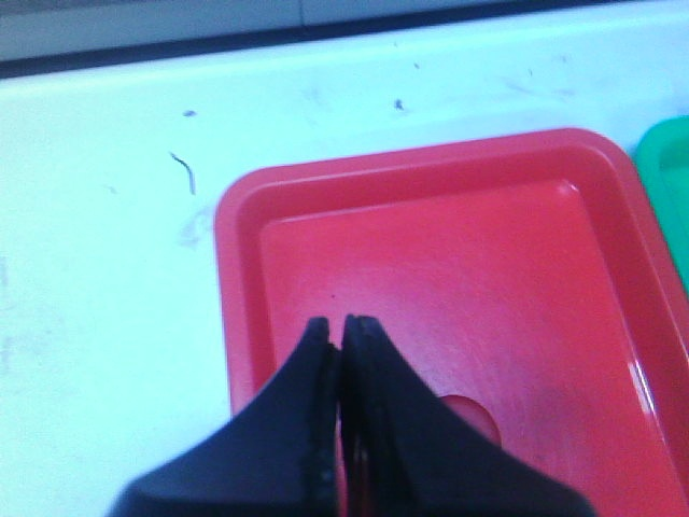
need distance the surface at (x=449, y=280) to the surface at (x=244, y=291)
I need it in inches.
The segment joining the surface at (x=449, y=280) and the surface at (x=244, y=291) has a length of 5.0 inches.

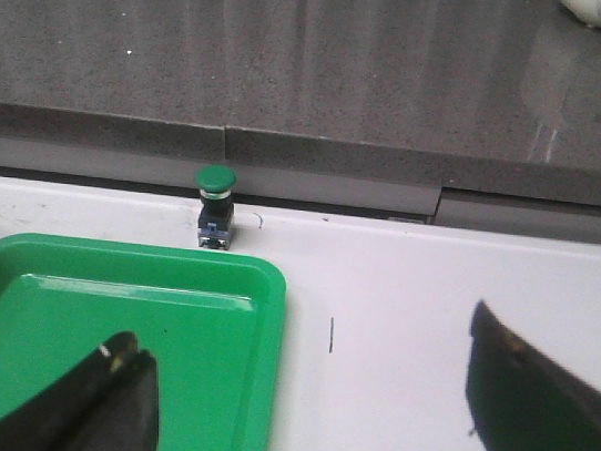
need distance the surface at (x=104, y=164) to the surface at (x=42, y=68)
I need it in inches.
The segment joining the surface at (x=104, y=164) and the surface at (x=42, y=68) has a length of 5.2 inches.

